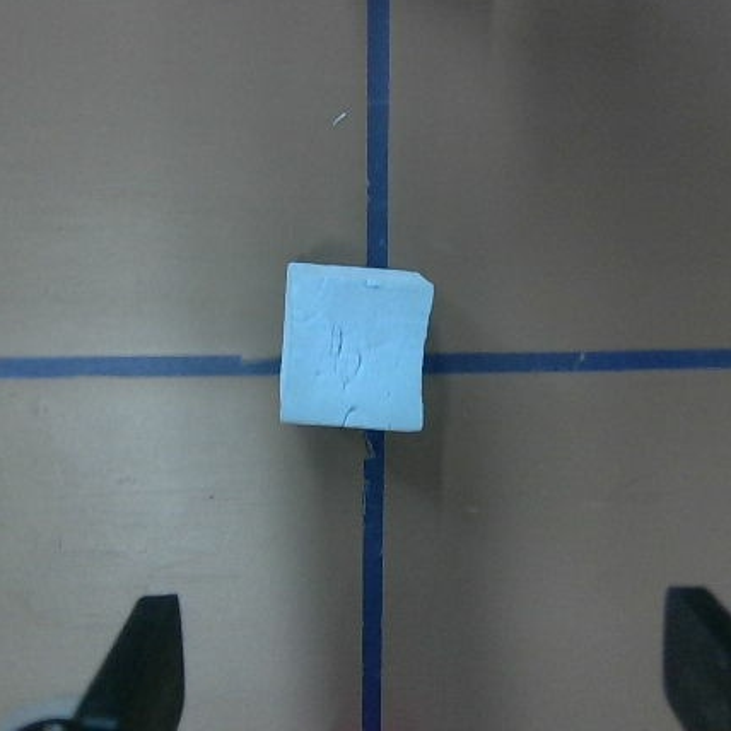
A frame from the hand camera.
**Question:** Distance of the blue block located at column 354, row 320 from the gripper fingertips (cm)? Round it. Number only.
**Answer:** 17

